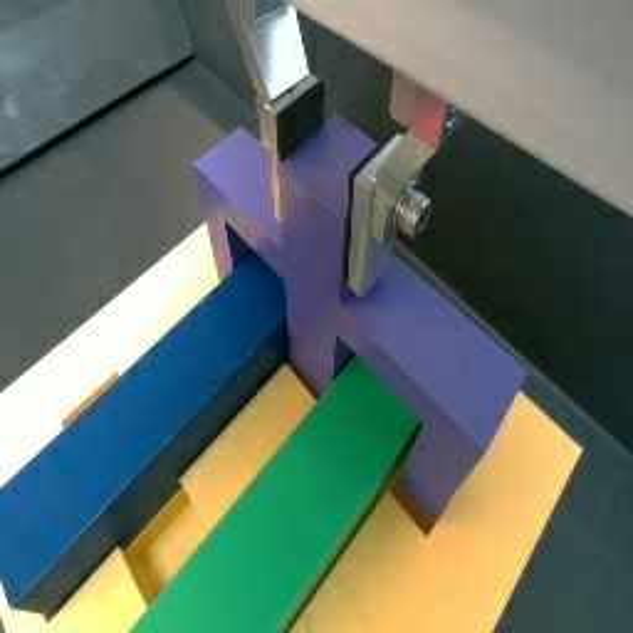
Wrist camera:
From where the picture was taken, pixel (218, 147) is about 19.0 centimeters away.
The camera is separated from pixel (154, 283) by 23.8 centimeters.
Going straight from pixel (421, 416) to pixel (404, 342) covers 2.2 centimeters.
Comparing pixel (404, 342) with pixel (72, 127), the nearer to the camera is pixel (404, 342).
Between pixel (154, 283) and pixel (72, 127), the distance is 24.3 centimeters.
